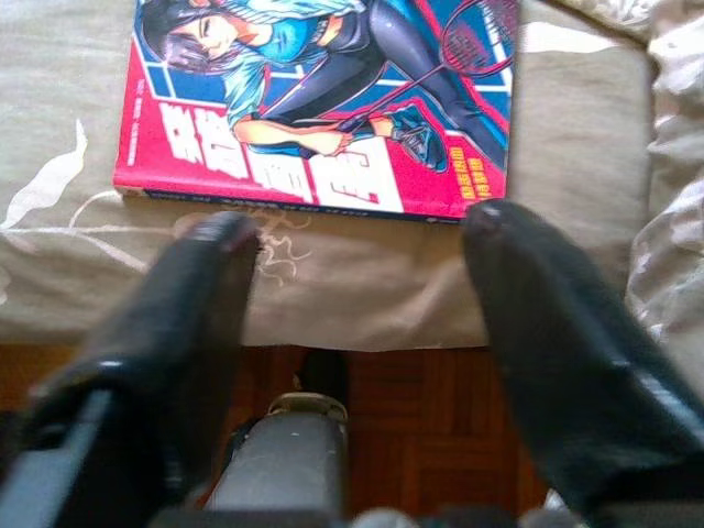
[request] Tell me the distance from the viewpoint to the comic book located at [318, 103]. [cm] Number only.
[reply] 23.9
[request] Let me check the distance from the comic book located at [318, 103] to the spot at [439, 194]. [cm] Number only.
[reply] 8.2
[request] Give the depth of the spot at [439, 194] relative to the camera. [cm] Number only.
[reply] 23.5
